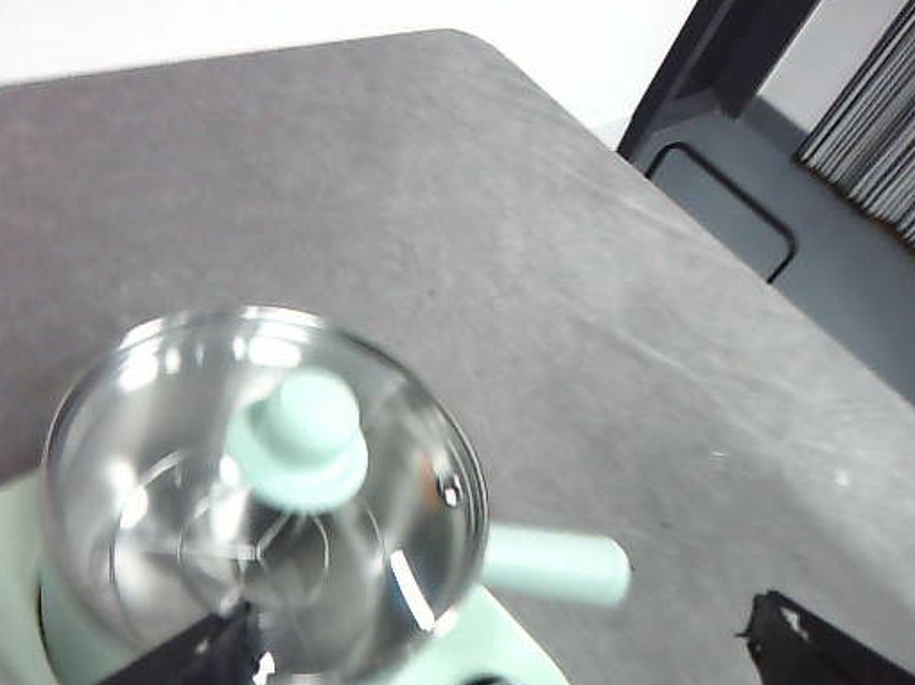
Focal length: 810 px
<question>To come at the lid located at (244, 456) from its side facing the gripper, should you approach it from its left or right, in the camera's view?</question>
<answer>right</answer>
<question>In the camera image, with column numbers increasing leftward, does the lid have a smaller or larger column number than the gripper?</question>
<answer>larger</answer>
